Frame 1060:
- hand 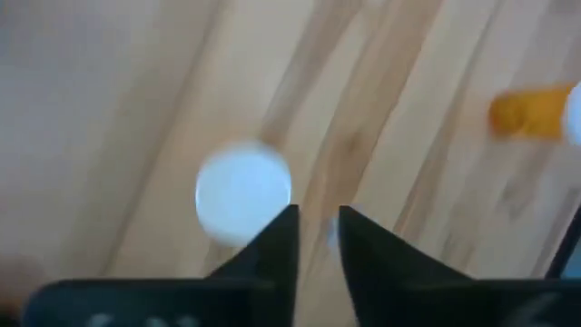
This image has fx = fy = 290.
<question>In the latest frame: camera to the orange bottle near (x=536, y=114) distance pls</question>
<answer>24.2 cm</answer>
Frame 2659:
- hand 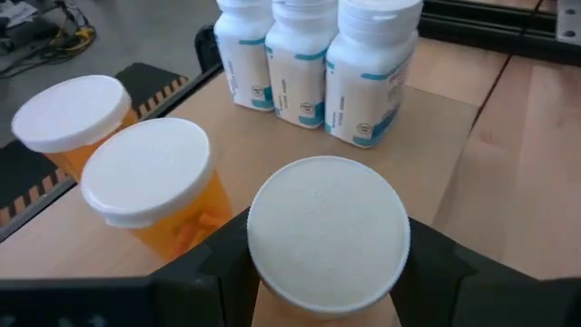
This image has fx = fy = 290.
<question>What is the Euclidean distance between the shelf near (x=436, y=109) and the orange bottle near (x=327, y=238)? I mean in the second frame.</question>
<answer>20.7 cm</answer>
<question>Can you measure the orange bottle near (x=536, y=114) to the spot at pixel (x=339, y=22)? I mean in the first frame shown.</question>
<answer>18.2 cm</answer>
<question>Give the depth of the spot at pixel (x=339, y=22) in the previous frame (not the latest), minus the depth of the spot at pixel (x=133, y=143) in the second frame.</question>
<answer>13.4 cm</answer>
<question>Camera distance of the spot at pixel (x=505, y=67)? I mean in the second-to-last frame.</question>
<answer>29.7 cm</answer>
